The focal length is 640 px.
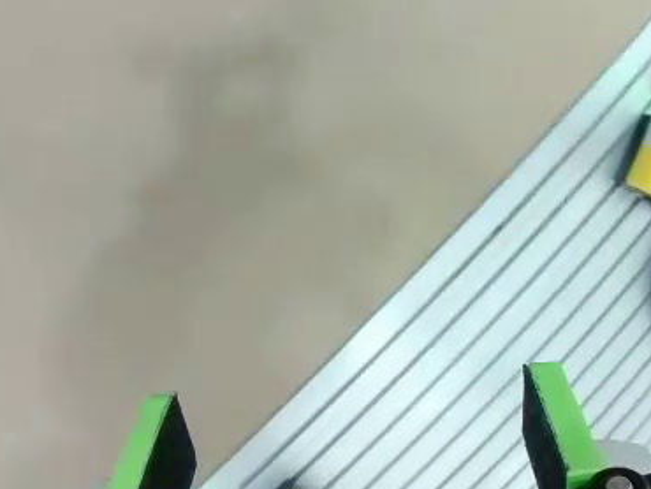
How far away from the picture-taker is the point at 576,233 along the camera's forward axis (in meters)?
0.559

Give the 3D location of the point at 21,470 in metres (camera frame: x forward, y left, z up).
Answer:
(0.347, 0.187, -0.140)

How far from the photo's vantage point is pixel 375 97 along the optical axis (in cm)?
35.0

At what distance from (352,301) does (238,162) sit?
0.105 m

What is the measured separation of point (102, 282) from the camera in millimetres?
337

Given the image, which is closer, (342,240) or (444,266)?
(342,240)

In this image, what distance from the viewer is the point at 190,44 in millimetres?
321

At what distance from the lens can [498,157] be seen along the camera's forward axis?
37.6 cm

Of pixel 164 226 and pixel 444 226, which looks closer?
pixel 164 226

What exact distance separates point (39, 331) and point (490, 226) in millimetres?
370

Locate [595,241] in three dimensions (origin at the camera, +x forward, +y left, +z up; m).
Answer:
(0.565, -0.254, 0.001)

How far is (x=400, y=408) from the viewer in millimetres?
552

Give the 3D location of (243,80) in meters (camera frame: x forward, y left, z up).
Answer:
(0.332, 0.044, 0.087)

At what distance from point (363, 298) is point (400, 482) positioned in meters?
0.277

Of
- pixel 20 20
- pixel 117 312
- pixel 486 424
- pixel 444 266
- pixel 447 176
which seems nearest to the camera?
pixel 20 20

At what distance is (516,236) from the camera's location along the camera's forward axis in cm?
54.5

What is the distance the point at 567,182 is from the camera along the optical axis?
0.547m

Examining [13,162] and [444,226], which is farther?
[444,226]

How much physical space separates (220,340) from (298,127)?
12.7cm

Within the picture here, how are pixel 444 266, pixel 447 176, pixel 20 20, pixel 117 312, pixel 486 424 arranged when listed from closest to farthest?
pixel 20 20
pixel 117 312
pixel 447 176
pixel 444 266
pixel 486 424

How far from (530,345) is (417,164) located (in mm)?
285

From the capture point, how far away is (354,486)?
0.558m

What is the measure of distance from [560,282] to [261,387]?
1.062 ft
